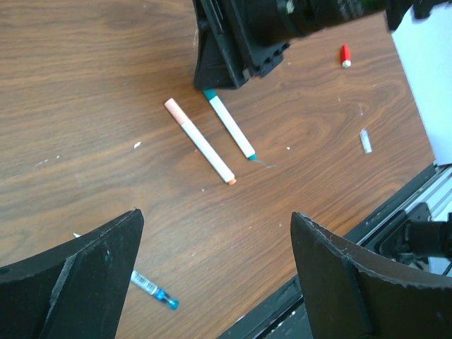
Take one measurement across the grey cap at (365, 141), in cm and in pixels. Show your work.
Actual size ≈ 4.5 cm
Opposite edges: (362, 128), (369, 152)
Size in pixels = √((369 − 362)² + (152 − 128)²) = 25 px
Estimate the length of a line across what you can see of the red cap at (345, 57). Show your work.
Actual size ≈ 4.5 cm
Opposite edges: (344, 44), (346, 68)
Size in pixels = √((346 − 344)² + (68 − 44)²) = 24 px
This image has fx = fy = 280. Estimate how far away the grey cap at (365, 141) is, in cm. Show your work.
Depth = focal length × actual size ÷ size in pixels = 280 × 4.5 ÷ 25 = 50.4 cm
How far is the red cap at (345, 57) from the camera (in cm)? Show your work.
Depth = focal length × actual size ÷ size in pixels = 280 × 4.5 ÷ 24 = 52.5 cm
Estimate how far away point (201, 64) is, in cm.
29.3
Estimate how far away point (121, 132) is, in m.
0.282
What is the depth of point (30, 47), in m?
0.252
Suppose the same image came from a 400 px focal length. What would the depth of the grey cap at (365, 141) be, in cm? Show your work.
Depth = focal length × actual size ÷ size in pixels = 400 × 4.5 ÷ 25 = 72.0 cm
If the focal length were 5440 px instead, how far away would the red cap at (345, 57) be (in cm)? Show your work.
Depth = focal length × actual size ÷ size in pixels = 5440 × 4.5 ÷ 24 = 1020.0 cm
